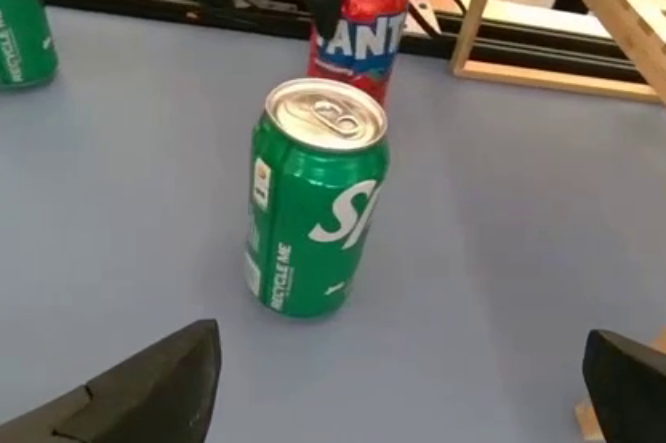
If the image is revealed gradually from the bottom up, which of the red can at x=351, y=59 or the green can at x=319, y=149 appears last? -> the red can
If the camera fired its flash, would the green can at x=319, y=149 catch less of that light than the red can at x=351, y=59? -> no
